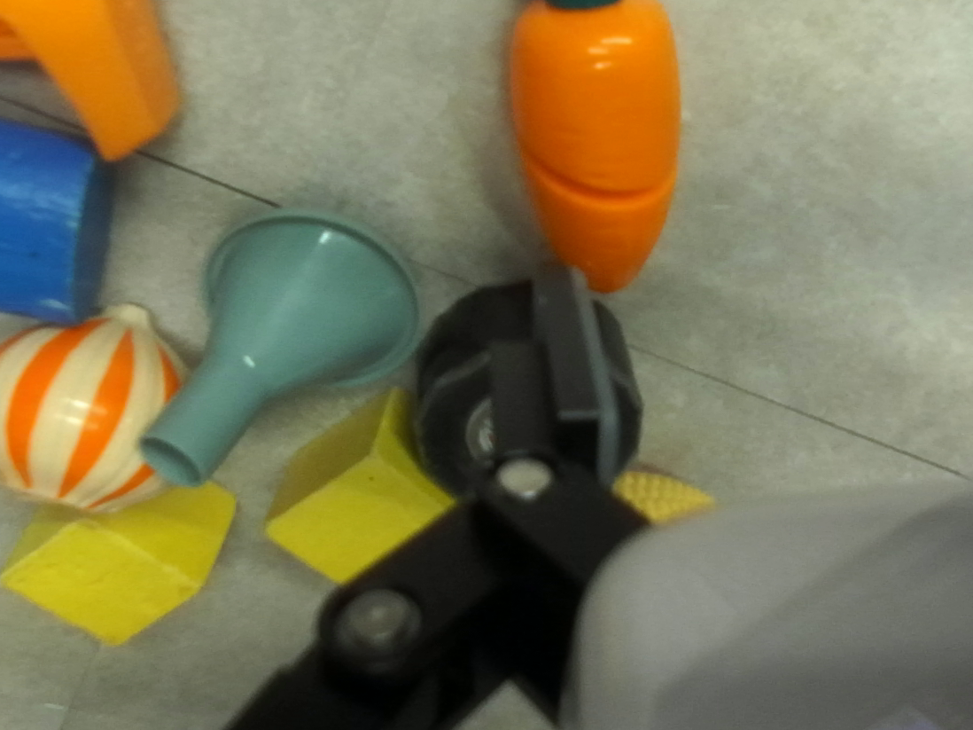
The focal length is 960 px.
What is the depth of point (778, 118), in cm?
22.0
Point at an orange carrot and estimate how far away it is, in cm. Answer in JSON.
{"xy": [599, 115], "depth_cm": 18.3}
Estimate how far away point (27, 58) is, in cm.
20.2
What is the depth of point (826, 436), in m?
0.279
